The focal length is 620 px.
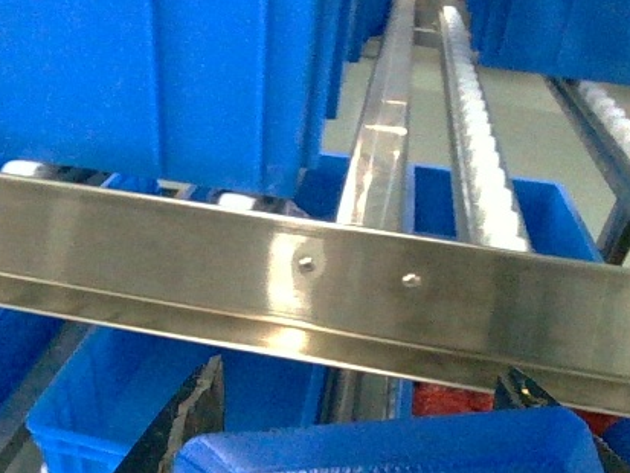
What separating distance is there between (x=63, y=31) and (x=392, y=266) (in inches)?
9.18

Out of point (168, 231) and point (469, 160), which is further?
point (469, 160)

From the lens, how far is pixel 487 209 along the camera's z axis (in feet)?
1.384

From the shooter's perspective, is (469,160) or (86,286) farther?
(469,160)

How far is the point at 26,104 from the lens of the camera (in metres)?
0.388

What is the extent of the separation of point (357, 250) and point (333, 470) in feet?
0.898

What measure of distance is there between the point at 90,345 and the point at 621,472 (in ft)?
2.664

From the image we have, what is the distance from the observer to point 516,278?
321mm

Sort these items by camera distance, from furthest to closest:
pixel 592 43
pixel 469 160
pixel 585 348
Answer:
pixel 592 43
pixel 469 160
pixel 585 348

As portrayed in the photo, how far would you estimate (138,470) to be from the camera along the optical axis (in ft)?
0.234

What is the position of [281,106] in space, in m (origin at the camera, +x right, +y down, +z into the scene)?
(-0.020, -0.077, 0.365)

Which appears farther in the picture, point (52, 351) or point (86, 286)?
point (52, 351)

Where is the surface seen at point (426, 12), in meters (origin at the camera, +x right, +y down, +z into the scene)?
(0.186, -0.375, 1.046)

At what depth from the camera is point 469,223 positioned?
1.366 ft

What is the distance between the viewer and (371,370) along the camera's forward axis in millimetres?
364

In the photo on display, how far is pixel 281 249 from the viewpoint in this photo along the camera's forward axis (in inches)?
13.32

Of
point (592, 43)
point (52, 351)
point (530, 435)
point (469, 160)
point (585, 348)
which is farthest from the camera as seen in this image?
point (52, 351)

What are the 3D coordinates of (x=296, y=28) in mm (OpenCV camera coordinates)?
(-10, -114, 340)

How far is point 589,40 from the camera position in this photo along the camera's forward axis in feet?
2.381

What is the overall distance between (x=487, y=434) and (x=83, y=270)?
341mm

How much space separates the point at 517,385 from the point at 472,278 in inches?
9.06

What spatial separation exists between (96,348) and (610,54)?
0.739 m

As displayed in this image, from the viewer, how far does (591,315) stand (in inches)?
12.77
